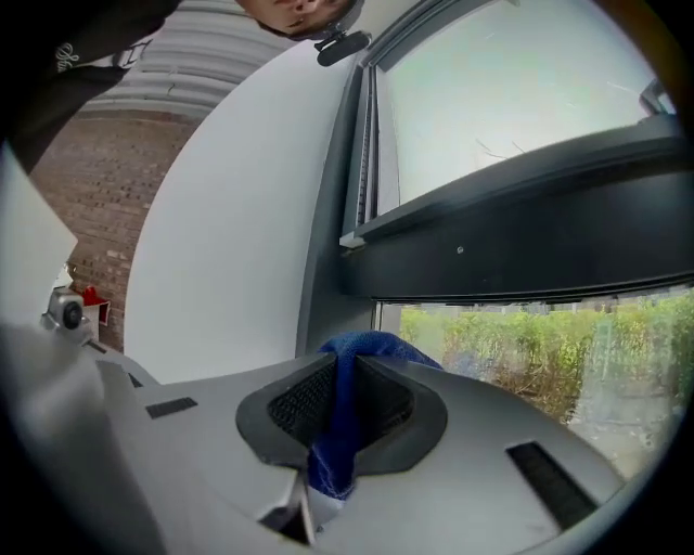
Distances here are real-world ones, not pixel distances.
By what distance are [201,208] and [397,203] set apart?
0.296m

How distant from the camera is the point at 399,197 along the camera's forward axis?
0.251 meters

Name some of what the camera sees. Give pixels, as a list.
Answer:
- dark sleeve [67,54]

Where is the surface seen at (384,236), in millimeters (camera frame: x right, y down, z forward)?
(44, -46, 197)

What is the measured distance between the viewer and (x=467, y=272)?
0.111m

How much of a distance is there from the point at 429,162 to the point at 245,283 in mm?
344

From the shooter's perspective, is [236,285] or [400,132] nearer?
[236,285]

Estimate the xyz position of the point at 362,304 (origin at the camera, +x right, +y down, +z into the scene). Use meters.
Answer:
(0.022, 0.046, 0.252)

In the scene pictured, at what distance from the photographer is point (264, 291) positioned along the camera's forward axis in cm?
22.1

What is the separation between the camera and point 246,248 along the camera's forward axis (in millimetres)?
212

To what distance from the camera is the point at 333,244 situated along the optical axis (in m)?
0.230

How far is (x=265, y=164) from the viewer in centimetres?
22.8

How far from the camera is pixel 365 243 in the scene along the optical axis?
0.725 feet

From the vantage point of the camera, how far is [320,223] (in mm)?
241

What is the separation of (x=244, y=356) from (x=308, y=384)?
192mm

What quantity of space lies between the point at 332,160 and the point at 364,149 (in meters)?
0.066
